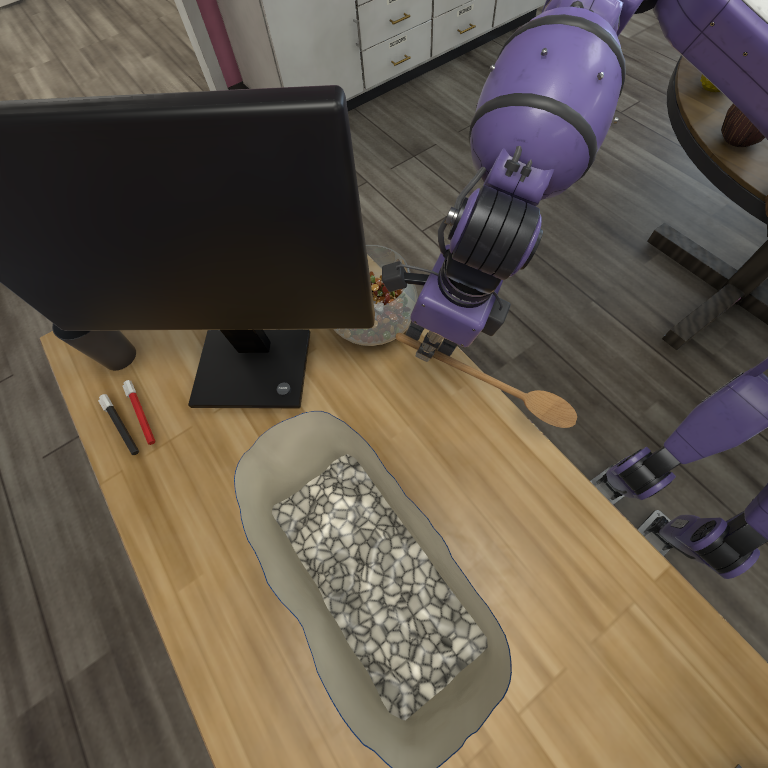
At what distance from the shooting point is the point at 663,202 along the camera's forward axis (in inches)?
79.84

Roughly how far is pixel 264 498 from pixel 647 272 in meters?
1.995

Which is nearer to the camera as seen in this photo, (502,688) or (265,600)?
(502,688)

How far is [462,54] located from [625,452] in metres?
2.598

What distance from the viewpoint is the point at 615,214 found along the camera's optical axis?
2.013m

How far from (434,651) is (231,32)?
2920mm

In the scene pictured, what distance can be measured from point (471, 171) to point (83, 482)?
7.241 ft

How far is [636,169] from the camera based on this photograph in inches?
84.19

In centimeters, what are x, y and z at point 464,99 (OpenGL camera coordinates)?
(46.3, 163.5, -248.4)

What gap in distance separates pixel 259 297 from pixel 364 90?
239.1cm

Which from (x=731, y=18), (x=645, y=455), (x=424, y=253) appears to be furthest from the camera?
(x=424, y=253)

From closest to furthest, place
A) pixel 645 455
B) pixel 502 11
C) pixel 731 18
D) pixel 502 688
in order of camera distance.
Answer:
pixel 502 688
pixel 731 18
pixel 645 455
pixel 502 11

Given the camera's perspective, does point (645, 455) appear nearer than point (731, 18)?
No

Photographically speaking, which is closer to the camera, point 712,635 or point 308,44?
point 712,635

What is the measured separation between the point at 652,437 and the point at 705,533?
667mm

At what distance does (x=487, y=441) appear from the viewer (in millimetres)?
707

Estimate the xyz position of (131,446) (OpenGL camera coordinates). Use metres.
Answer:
(-0.426, -0.105, -0.729)

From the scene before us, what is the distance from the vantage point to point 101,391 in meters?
0.796

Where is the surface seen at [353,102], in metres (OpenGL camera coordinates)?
(-0.175, 1.614, -2.477)

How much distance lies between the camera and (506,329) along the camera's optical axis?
1.766 metres

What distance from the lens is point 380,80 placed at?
7.887 ft

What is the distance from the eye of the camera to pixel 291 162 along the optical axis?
15.33 inches

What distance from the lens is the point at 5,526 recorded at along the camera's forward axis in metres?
1.526
